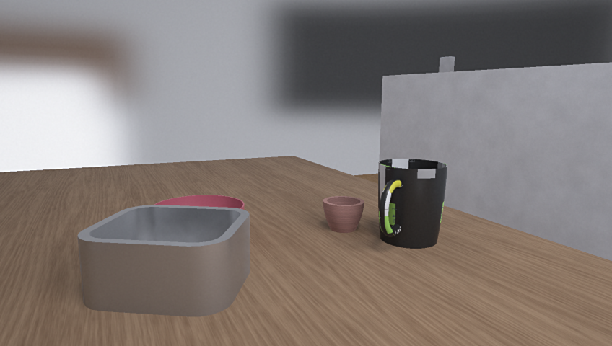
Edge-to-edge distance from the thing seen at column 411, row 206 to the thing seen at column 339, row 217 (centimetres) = 2.1 cm
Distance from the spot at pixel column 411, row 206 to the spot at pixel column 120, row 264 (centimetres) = 29.7 cm
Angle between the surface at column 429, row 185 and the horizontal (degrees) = 89°
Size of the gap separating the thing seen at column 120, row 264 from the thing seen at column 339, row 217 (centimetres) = 13.6 cm
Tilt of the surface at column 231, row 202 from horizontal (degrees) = 87°
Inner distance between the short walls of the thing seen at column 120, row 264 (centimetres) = 11.0 cm
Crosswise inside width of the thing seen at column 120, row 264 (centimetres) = 9.6 cm
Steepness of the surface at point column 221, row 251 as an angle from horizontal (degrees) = 90°
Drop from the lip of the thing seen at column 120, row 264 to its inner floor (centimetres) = 4.9 cm
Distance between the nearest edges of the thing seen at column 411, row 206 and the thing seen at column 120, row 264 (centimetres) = 13.6 cm
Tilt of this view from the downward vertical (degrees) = 80°
